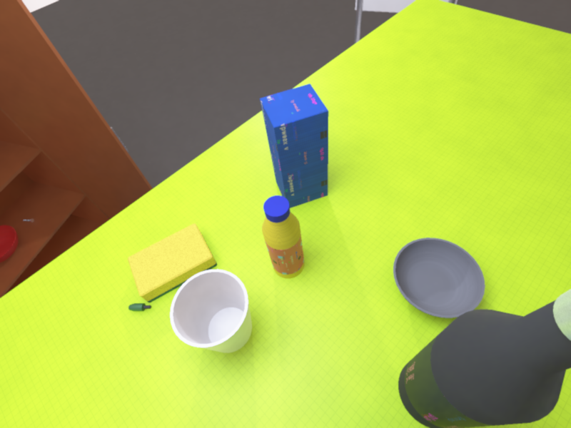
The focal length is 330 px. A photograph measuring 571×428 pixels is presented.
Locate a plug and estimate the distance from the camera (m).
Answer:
(138, 307), 0.474 m

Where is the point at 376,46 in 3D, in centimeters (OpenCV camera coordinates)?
(22.7, -41.9, 81.3)

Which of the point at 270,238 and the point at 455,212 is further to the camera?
the point at 455,212

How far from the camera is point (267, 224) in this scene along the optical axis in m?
0.392

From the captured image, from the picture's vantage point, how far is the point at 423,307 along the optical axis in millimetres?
431

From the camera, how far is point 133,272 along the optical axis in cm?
48.5

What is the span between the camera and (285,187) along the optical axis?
512 mm

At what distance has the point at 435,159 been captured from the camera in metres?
0.588

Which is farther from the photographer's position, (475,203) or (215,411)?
(475,203)

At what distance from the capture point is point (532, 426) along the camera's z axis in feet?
1.179

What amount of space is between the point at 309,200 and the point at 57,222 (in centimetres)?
132.3

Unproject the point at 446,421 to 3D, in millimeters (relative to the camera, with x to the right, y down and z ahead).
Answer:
(146, 188, 295)

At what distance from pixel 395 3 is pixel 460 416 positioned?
1632 mm

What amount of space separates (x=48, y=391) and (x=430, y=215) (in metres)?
0.601

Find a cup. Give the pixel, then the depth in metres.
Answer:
(212,312), 0.456 metres

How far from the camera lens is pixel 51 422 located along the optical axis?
41.1 cm

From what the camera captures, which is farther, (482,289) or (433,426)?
(482,289)

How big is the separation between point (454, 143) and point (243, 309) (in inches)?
18.91

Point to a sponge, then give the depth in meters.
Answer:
[170, 262], 0.488 meters

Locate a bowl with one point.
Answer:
(438, 277)

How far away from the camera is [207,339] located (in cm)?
43.4
